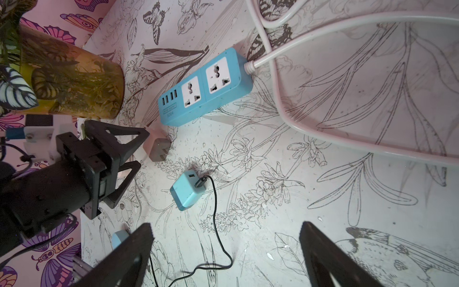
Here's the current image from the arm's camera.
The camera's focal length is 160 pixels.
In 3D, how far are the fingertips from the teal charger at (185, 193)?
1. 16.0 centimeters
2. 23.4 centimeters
1.
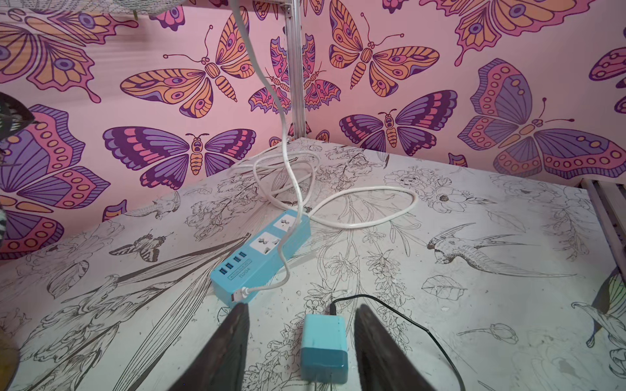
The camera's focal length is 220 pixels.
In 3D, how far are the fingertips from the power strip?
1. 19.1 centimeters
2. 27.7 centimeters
1.
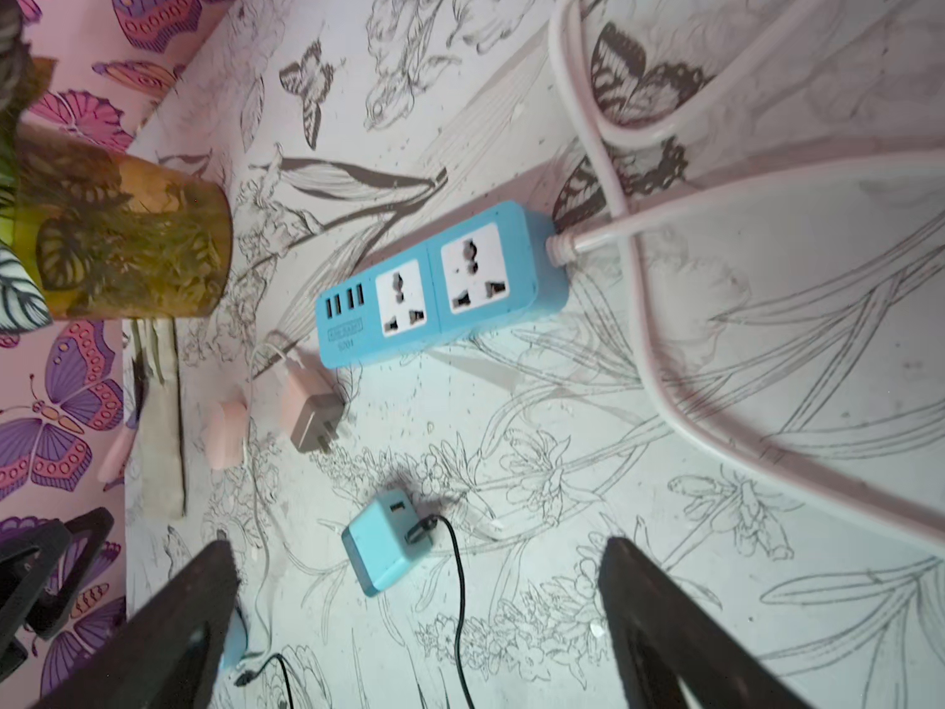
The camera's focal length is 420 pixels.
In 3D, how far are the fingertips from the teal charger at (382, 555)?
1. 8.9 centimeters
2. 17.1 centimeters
2.
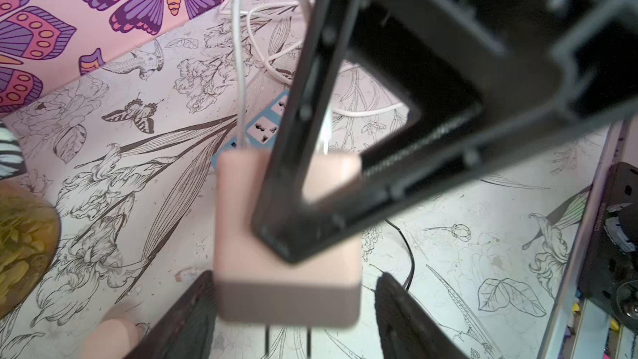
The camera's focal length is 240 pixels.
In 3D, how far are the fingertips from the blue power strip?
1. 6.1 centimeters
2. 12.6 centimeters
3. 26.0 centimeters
3.
